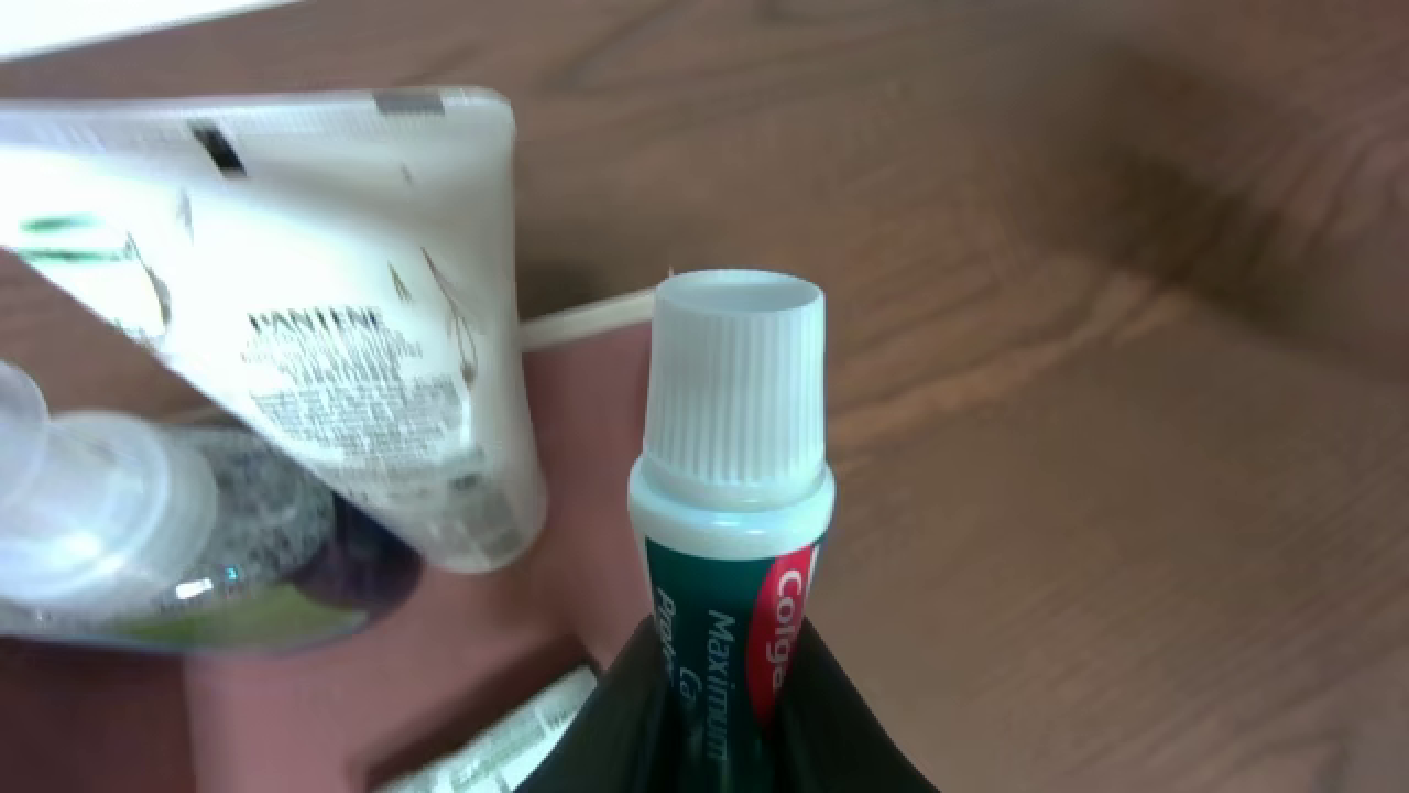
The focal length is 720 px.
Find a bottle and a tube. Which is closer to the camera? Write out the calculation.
Bottle: at (732, 492), depth ~ 6.5 cm
Tube: at (276, 230), depth ~ 9.9 cm
Depths: 6.5 < 9.9
Answer: bottle
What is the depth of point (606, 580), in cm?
27.2
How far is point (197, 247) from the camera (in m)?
0.10
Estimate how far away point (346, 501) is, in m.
0.19
